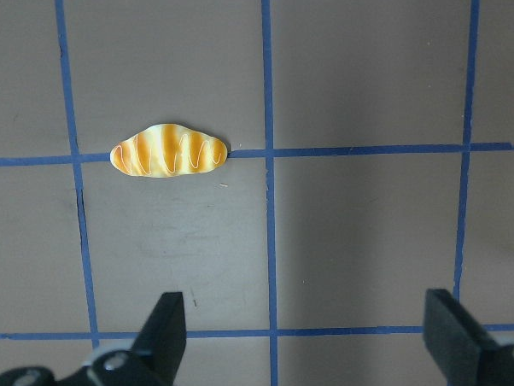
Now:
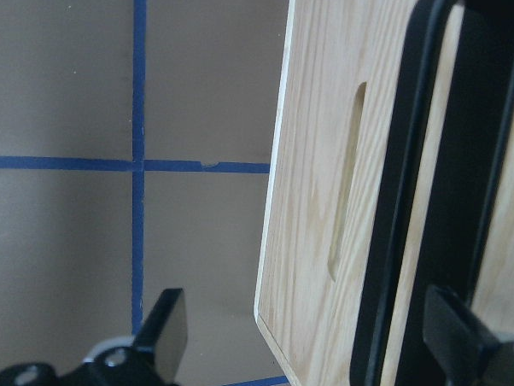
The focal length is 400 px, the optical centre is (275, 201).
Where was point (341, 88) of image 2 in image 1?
out of view
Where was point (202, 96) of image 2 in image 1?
out of view
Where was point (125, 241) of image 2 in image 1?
[454, 203]
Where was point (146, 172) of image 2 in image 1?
[471, 152]
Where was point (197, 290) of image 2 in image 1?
[503, 243]
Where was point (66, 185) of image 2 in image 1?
[418, 164]
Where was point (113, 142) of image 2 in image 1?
[451, 132]
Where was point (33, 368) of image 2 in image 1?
on the gripper
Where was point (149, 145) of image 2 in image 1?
[475, 132]
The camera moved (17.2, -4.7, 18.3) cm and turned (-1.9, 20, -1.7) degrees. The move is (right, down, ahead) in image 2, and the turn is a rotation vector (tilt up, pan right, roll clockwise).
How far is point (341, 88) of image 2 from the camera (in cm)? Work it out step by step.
Same point in image 1: out of view, so can't triangulate
Depth by eye ≈ 25.5 cm
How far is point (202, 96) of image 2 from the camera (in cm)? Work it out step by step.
Same point in image 1: out of view, so can't triangulate
Depth by eye ≈ 34.9 cm
